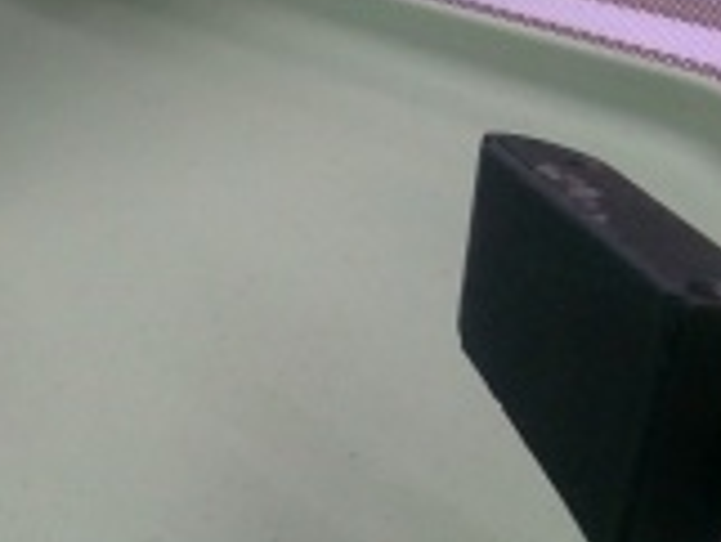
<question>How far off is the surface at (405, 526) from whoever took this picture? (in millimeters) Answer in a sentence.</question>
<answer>The distance between the lens and the surface at (405, 526) is 154 millimeters.</answer>
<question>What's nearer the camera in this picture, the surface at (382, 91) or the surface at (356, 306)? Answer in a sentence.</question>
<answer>Looking at the surface at (382, 91) and the surface at (356, 306), the camera sits closer to the surface at (356, 306).</answer>
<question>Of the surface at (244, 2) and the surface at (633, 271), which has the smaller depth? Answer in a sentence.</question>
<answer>Of the surface at (244, 2) and the surface at (633, 271), the shallower in depth is the surface at (633, 271).</answer>
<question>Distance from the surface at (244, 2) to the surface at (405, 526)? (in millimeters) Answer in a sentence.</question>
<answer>The surface at (405, 526) and the surface at (244, 2) are 144 millimeters apart.</answer>
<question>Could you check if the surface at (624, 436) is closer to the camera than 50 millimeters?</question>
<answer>no</answer>
